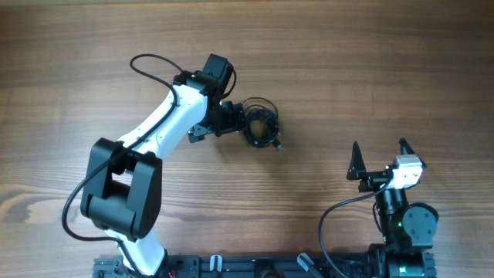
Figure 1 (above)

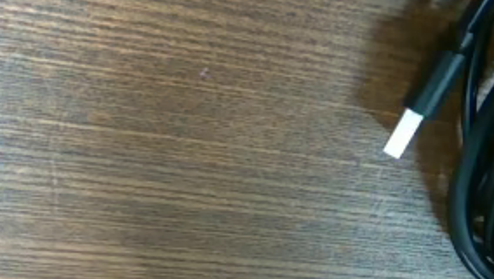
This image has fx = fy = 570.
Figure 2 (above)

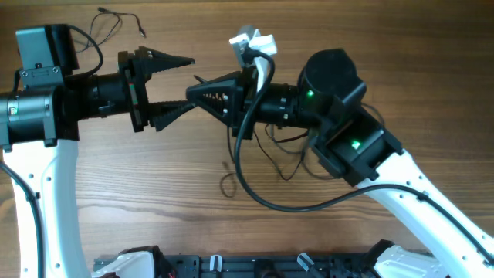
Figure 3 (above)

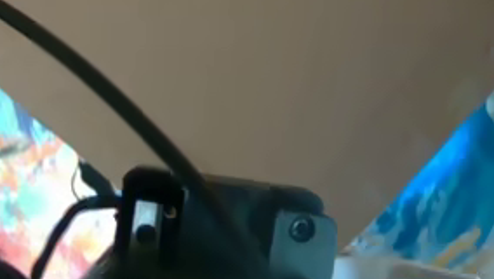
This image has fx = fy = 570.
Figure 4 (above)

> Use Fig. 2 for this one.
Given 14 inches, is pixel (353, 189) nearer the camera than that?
Yes.
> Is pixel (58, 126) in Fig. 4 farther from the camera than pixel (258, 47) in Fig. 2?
Yes.
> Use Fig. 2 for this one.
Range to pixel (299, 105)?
5.3 inches.
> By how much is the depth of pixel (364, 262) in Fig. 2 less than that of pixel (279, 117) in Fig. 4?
31.6 inches.
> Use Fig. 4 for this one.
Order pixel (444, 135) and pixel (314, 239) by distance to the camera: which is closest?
Pixel (314, 239).
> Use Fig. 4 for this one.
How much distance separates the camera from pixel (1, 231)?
94.5 inches.
